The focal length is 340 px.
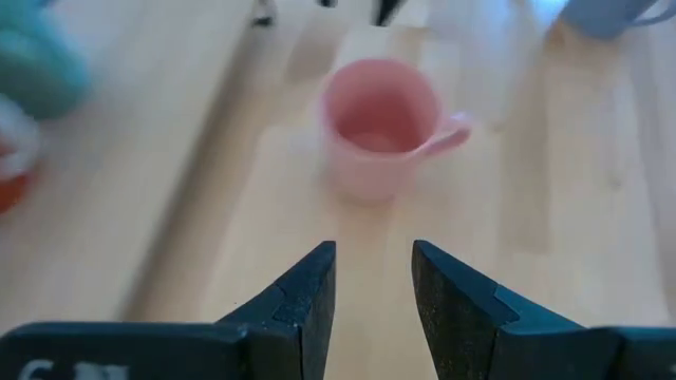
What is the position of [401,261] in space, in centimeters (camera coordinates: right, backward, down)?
(5.2, -29.0, 5.8)

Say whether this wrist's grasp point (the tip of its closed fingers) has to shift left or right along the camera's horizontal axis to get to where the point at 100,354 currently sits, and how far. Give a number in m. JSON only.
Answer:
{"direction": "left", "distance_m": 0.035}

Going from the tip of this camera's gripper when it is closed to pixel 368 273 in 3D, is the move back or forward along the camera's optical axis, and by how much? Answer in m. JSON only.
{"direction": "forward", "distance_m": 0.176}

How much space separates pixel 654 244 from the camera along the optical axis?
301 millimetres

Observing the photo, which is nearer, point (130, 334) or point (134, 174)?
point (130, 334)

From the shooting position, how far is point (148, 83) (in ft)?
0.993

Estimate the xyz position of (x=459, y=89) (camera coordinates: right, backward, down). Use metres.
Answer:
(0.127, -0.365, -0.111)

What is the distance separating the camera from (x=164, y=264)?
0.283 meters

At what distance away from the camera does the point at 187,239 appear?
29.2cm

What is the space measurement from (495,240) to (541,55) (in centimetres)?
23.6

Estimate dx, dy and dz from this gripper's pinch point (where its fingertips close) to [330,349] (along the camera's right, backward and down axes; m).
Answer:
(-0.019, -0.152, 0.101)

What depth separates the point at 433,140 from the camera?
266 mm

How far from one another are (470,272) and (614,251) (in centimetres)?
30.3

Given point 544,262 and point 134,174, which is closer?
point 134,174

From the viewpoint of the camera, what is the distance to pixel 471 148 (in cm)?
33.6

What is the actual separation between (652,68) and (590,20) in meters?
0.087

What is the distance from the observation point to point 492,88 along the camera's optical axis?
367mm

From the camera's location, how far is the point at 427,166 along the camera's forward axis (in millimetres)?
327

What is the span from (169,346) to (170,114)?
0.979ft

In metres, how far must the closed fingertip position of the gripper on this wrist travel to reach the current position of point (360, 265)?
0.183

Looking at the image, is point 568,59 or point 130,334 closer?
point 130,334

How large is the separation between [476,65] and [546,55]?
3.38 inches

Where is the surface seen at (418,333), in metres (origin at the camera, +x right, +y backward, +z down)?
(0.061, -0.268, 0.110)

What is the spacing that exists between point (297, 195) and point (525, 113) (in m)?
0.251

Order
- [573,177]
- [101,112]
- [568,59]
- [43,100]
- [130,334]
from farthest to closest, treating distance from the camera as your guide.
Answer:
[568,59] > [573,177] > [101,112] > [43,100] > [130,334]

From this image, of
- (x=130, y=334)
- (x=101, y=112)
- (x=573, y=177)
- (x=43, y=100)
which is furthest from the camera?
(x=573, y=177)

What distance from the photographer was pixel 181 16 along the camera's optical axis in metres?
0.336
